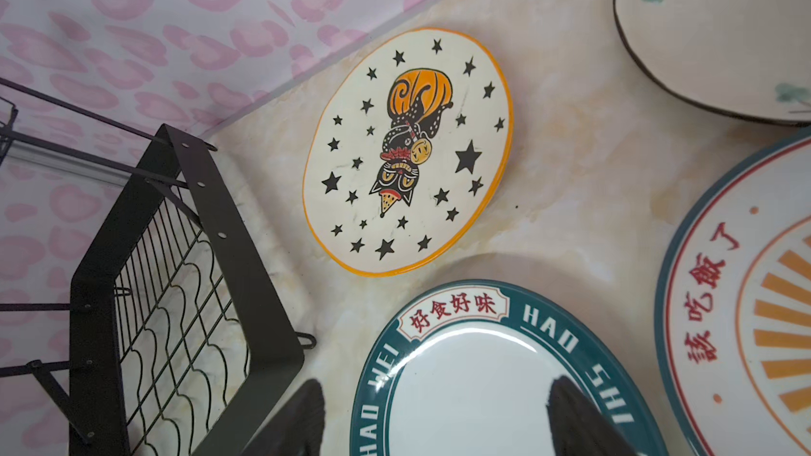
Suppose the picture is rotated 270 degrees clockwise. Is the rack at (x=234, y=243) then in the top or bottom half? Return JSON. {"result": "bottom"}
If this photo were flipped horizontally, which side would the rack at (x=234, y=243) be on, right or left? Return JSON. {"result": "right"}
